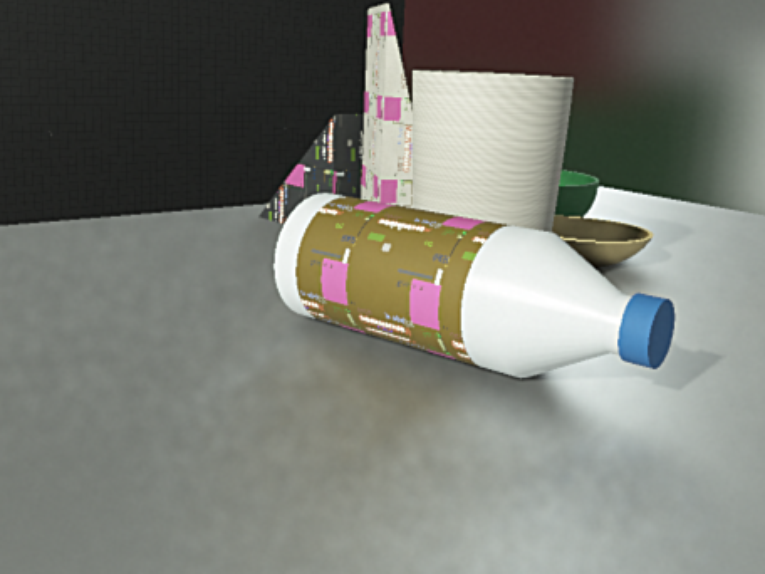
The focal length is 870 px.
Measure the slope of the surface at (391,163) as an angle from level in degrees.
90°
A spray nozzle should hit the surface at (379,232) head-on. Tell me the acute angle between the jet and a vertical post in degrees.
42°
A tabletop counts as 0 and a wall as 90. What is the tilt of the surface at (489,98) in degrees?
88°
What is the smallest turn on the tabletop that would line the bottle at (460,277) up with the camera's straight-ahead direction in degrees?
52°
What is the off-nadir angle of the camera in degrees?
75°
